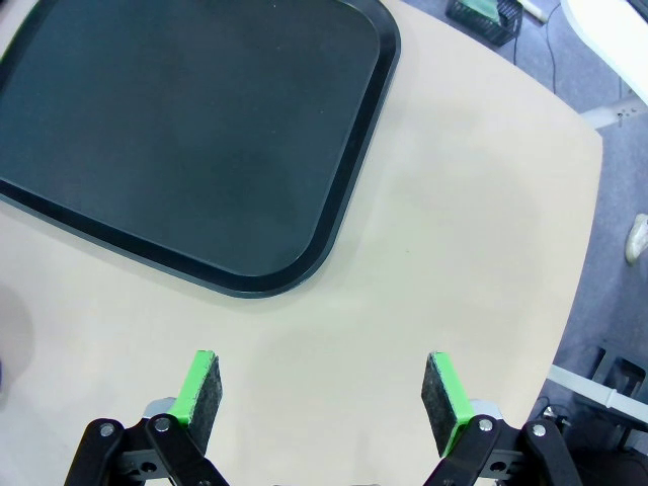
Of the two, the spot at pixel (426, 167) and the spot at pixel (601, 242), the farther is the spot at pixel (601, 242).
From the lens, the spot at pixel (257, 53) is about 0.250 meters away.
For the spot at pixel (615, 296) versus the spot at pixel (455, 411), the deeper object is the spot at pixel (615, 296).
